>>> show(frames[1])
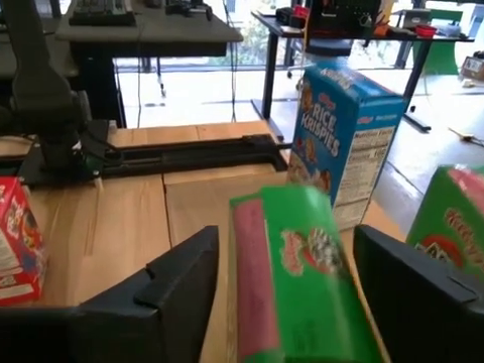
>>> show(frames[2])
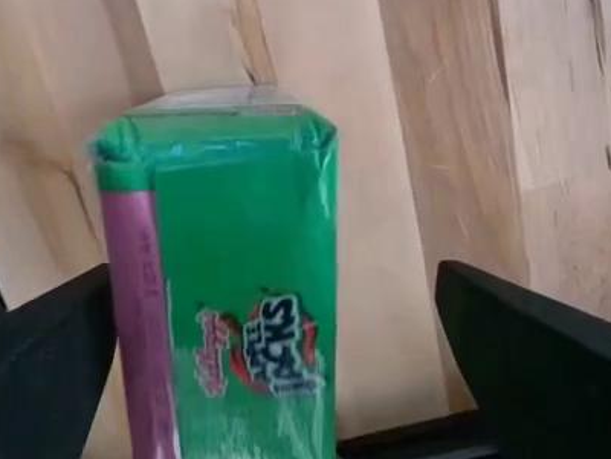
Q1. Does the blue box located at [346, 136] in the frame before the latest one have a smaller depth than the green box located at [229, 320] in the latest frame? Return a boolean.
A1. False

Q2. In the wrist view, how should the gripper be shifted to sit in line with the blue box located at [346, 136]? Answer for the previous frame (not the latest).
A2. Right by 0.050m and up by 0.005m.

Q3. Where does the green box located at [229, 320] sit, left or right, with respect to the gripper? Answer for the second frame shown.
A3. Left.

